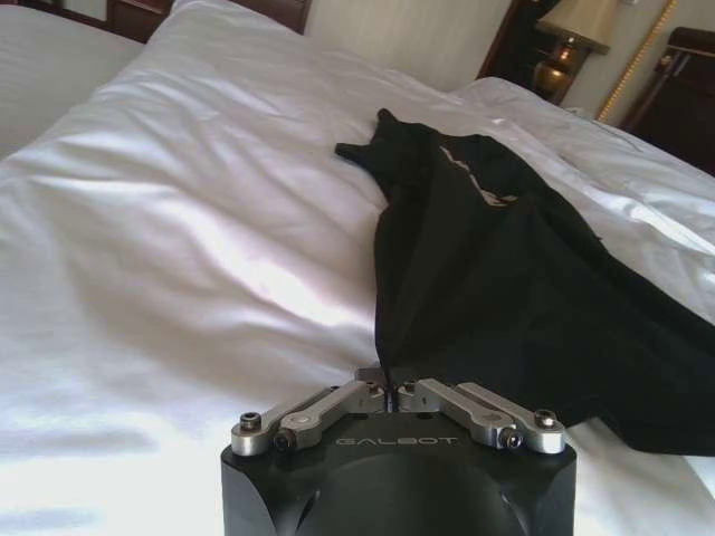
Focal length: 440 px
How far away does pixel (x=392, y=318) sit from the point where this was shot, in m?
0.287 m
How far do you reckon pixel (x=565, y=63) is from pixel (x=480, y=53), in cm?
134.9 cm
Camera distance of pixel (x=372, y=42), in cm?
346.5 cm
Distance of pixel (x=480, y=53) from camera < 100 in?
no
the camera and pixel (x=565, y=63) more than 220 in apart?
no
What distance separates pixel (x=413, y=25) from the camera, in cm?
345.2 cm
